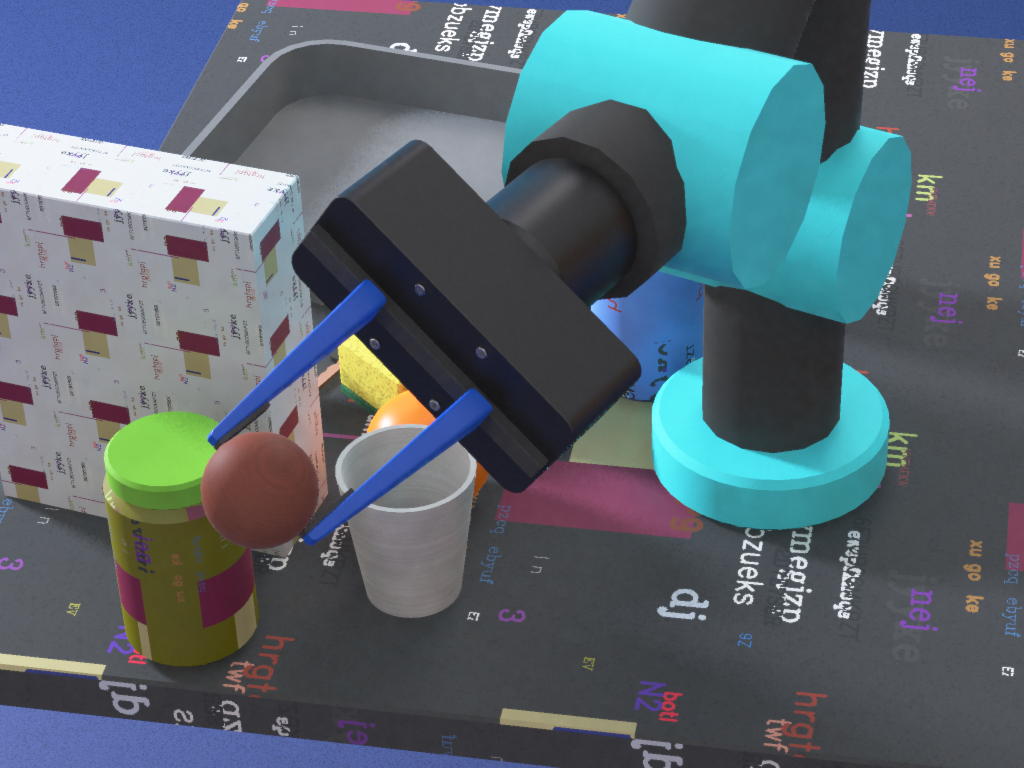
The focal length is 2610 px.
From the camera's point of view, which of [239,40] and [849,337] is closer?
[849,337]

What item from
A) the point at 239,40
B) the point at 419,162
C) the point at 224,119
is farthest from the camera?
the point at 239,40

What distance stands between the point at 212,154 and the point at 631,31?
24.36 inches

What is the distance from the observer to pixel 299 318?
1.361 m

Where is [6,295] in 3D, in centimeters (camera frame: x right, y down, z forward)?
(-26.5, -4.6, 136.5)

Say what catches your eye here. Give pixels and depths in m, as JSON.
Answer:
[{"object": "box", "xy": [140, 305], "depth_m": 1.335}, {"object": "jar", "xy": [174, 545], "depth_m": 1.284}]

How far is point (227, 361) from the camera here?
133.7 cm

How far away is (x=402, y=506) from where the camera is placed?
1387 millimetres

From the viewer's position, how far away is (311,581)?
139.1 cm

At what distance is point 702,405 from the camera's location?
1438 mm

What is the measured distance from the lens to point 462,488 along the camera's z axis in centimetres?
132.2

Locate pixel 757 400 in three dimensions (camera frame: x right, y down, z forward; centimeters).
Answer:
(13.1, 0.9, 139.3)

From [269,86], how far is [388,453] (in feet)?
1.523

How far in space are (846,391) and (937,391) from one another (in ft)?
0.268

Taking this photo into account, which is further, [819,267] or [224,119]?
[224,119]

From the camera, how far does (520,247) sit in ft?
3.380

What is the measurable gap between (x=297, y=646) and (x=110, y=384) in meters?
0.171

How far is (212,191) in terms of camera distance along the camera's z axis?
4.311ft
